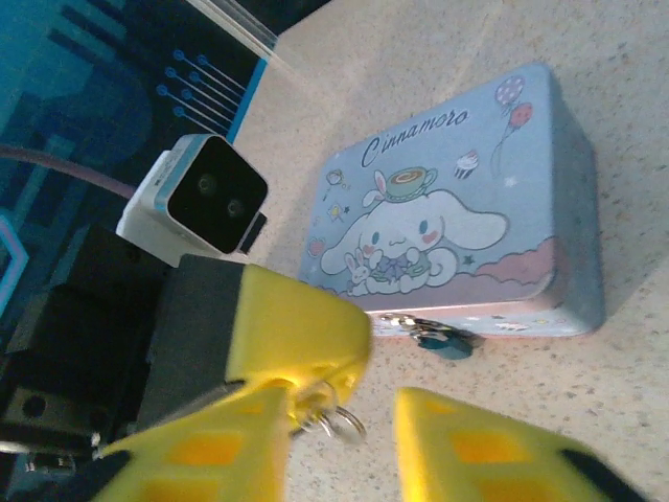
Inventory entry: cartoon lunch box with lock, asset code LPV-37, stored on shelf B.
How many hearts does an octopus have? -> An octopus has three hearts.
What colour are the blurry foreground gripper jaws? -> Yellow
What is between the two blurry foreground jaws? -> Nothing, they are open.
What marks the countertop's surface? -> The pale countertop is covered in small speckles.
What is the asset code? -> The asset code is LPV-37.
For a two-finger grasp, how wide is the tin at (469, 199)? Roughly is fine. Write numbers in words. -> One hundred eighty-six millimetres
